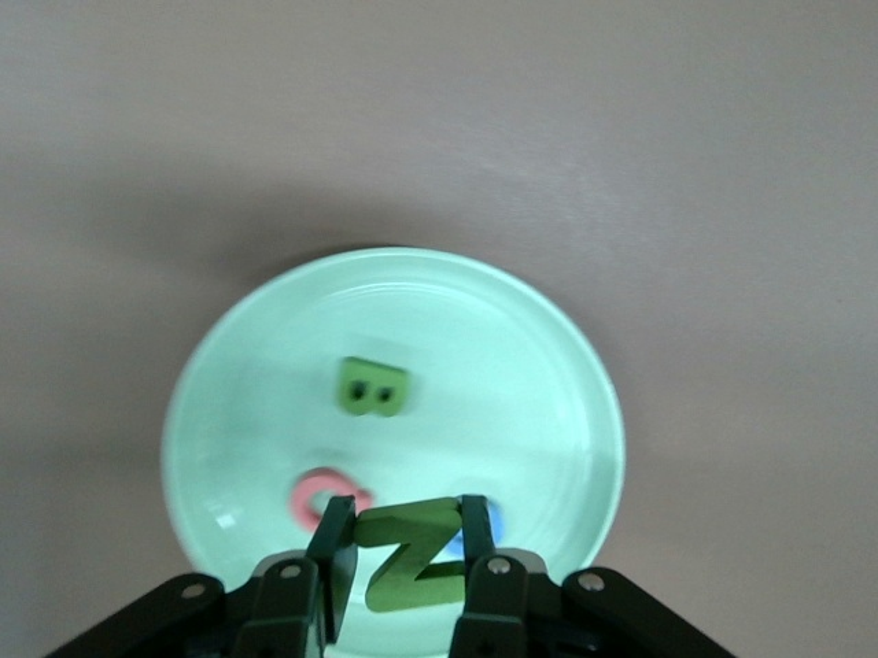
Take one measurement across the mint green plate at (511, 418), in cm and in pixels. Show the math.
Physical span ≈ 19.0 cm
Edge pixels: (166, 422), (619, 410)
Span in the image = √((619 − 166)² + (422 − 410)²) = 453 px
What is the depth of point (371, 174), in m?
0.225
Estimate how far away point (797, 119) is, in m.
0.228
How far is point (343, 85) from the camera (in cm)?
21.7
